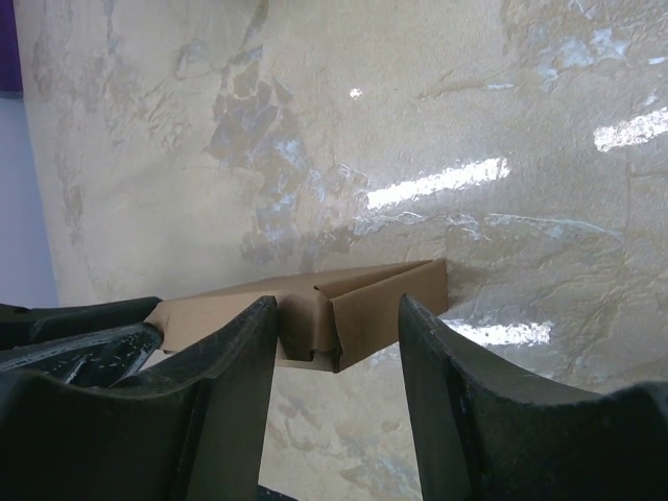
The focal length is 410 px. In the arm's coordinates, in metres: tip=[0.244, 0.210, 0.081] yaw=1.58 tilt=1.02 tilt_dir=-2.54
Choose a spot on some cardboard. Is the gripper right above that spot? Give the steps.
Cardboard: pixel (337, 315)
Where the gripper would land: (338, 306)
Gap right in the image ≈ 0.006 m
Gap up in the image ≈ -0.001 m
Image right, in the arm's axes = (cos(yaw), sin(yaw)) = (cos(1.58), sin(1.58)) = (-0.009, 1.000)
Image up, in the arm's axes = (-sin(yaw), cos(yaw)) = (-1.000, -0.009)
Move = gap right × image right + gap up × image up = 0.006 × (-0.009, 1.000) + (-0.001) × (-1.000, -0.009) = (0.001, 0.006) m
New position = tip + move = (0.244, 0.210) + (0.001, 0.006) = (0.245, 0.216) m
Distance to move = √(0.001² + 0.006²) = 0.006 m
Lined up (within 0.02 m)? 0.006 < 0.02, so yes
